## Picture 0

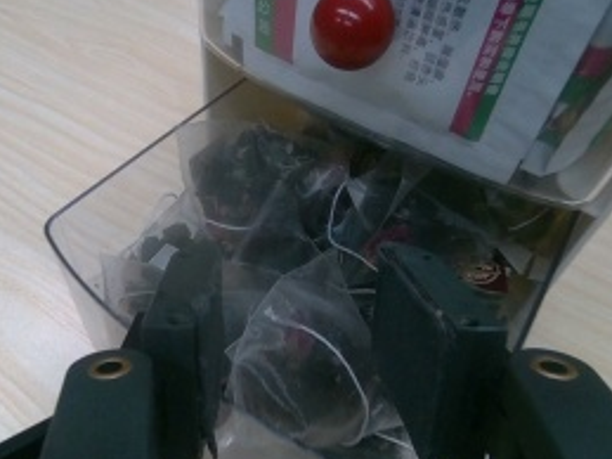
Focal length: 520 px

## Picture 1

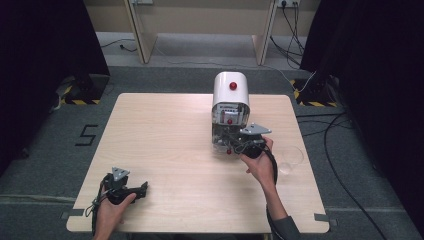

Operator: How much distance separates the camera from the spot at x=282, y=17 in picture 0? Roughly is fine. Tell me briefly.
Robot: Estimated at 5 in.
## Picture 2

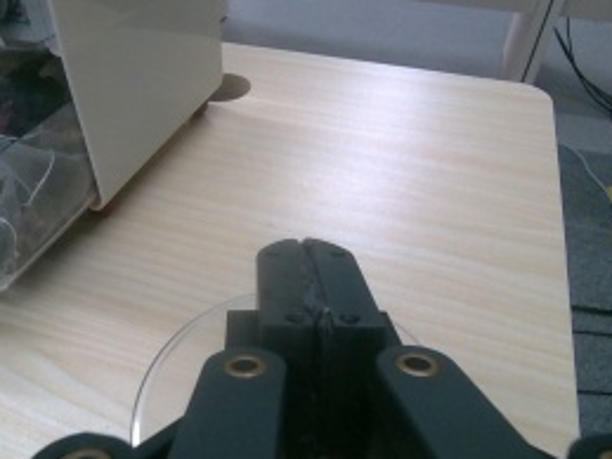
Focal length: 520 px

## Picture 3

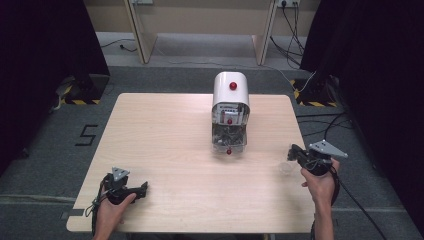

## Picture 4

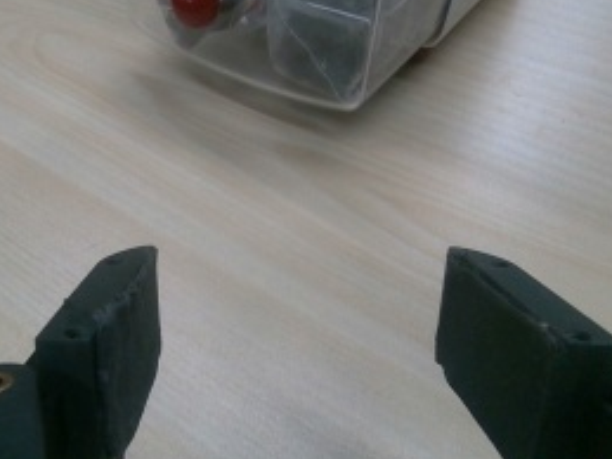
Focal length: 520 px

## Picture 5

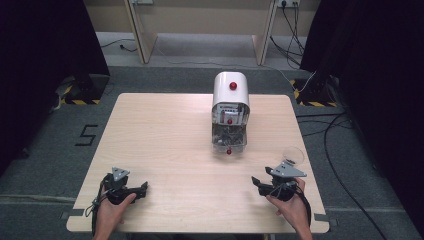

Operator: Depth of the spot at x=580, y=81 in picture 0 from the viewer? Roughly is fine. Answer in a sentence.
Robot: It's about 4 in away.
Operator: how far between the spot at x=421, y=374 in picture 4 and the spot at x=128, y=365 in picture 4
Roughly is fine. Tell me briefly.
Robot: ~4 in
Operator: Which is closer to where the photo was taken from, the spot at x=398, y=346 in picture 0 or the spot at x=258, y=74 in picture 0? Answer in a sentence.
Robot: It looks like the spot at x=398, y=346 in picture 0 is nearer.
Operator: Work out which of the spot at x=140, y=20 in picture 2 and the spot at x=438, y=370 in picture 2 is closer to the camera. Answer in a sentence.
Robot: The spot at x=438, y=370 in picture 2 is closest.
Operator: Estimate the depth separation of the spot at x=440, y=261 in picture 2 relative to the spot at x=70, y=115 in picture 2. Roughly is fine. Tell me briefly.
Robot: 2 in behind.
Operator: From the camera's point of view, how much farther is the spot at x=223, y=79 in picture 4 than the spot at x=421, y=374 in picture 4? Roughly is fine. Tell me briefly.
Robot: Roughly 4 in.
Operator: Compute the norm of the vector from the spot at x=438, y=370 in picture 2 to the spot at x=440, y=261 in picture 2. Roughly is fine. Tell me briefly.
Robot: About 8 in apart.
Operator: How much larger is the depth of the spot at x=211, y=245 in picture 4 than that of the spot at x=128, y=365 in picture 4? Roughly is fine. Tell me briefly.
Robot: Around 4 in, I think.
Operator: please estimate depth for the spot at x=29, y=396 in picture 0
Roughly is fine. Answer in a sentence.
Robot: The spot at x=29, y=396 in picture 0 sits about 7 in away.
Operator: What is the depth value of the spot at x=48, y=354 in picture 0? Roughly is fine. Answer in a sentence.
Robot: I'd estimate 8 in.
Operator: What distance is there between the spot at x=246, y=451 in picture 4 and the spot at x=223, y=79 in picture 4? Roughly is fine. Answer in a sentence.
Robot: I get 7 in.
